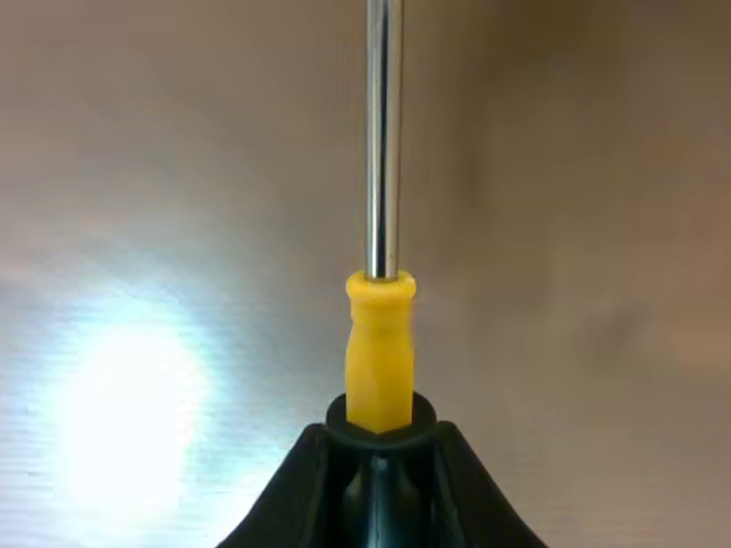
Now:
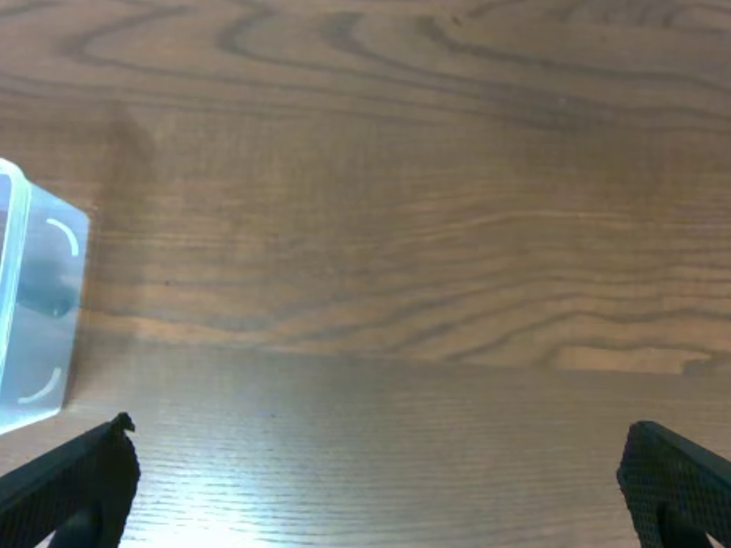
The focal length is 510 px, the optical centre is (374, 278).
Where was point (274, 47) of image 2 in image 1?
out of view
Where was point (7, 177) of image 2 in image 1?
out of view
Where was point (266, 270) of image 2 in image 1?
out of view
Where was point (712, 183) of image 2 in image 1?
out of view
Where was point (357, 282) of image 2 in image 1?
[209, 122]
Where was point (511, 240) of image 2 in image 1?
[602, 42]
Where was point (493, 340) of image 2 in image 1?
[518, 281]
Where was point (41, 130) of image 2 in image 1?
out of view
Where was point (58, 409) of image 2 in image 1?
out of view
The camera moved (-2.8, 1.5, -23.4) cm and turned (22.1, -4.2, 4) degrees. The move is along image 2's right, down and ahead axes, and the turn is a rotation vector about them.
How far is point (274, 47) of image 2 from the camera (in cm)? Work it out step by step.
In image 1: out of view, so can't triangulate
Depth ≈ 43.2 cm
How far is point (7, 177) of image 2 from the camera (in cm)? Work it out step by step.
In image 1: out of view, so can't triangulate
Depth ≈ 33.1 cm
